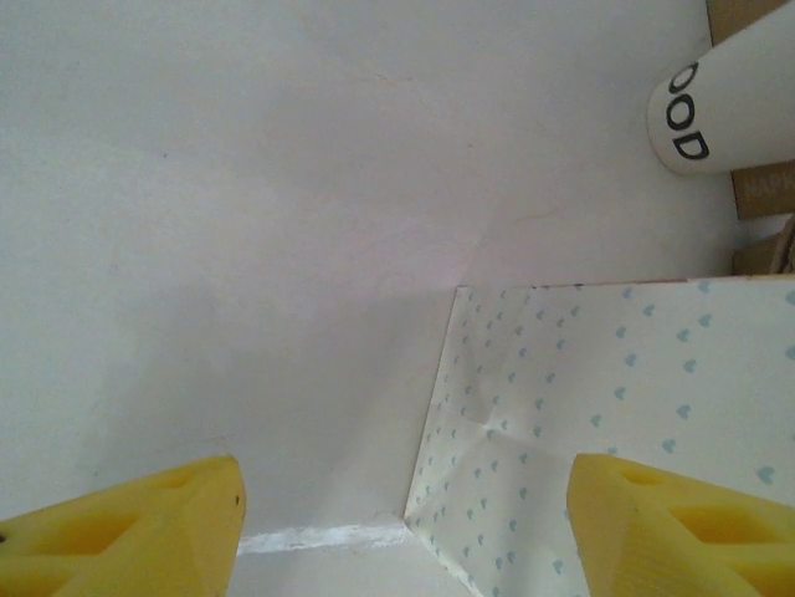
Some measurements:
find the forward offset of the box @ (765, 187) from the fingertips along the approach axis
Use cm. 24.0 cm
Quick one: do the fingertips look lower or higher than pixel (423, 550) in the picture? Higher
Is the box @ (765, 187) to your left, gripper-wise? No
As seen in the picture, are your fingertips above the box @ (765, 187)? No
